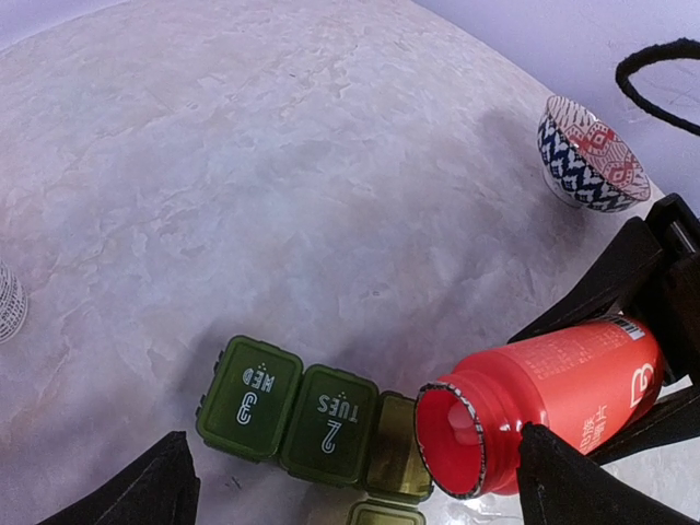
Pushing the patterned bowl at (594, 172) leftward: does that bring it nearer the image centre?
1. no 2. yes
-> 2
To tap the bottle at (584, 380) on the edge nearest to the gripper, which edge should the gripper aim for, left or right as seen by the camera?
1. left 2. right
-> 1
